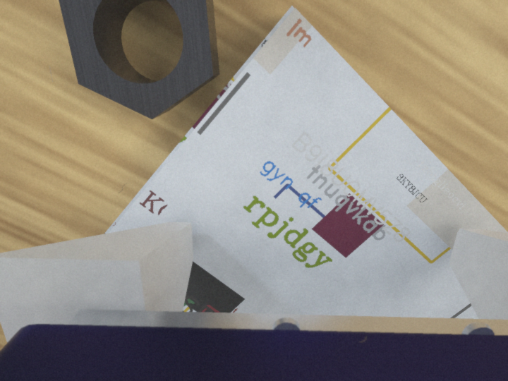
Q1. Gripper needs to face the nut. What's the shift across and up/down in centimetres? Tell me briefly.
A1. About 6.5 centimetres to the left and 5.6 centimetres up.

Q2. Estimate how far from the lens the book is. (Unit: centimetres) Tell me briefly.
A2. Looks like 10.8 centimetres.

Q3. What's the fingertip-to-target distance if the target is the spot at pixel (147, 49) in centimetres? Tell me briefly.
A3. Roughly 8.7 centimetres.

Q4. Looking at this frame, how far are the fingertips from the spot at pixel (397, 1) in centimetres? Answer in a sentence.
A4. That's about 8.1 centimetres.

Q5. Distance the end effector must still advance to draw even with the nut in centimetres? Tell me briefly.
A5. 0.5 centimetres along the approach axis.

